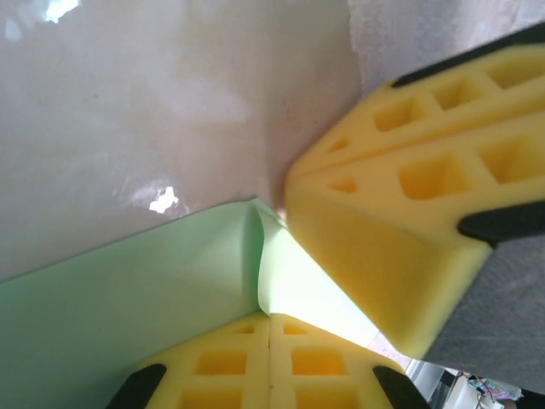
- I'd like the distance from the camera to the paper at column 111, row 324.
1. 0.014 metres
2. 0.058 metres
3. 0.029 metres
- 2. 0.058 metres
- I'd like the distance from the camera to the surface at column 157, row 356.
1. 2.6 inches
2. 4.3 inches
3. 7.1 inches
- 1. 2.6 inches
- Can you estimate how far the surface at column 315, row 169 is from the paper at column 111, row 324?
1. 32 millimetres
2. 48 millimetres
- 2. 48 millimetres
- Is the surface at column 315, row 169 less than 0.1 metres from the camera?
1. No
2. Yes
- 2. Yes
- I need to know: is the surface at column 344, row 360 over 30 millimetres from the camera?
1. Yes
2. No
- 1. Yes
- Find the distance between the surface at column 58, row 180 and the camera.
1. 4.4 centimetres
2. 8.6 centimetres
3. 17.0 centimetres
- 1. 4.4 centimetres
